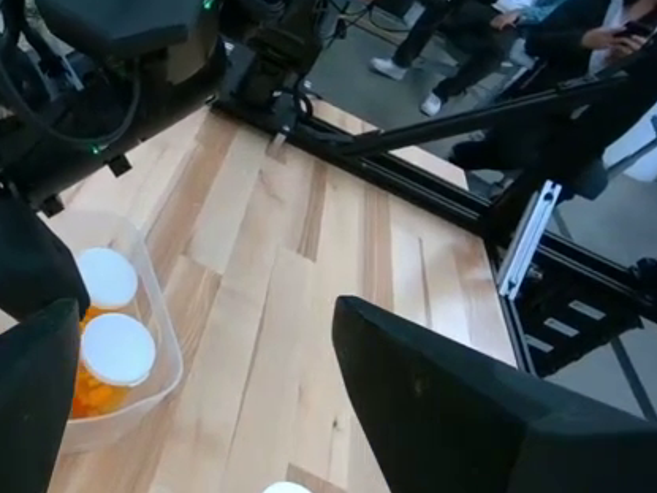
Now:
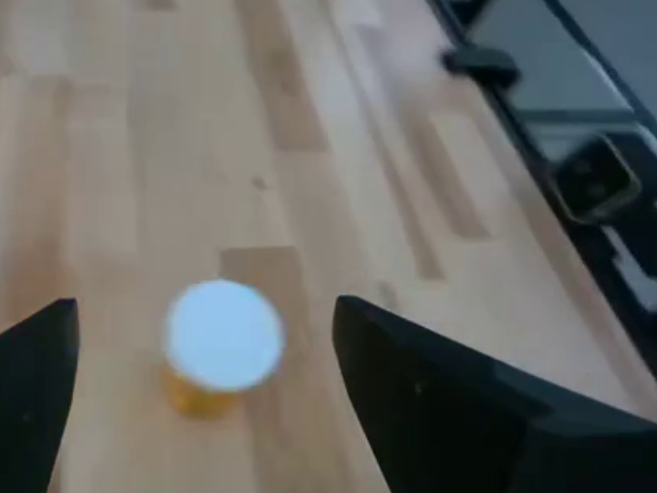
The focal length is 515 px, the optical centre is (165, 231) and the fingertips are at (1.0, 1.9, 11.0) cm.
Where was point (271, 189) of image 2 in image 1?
[342, 432]
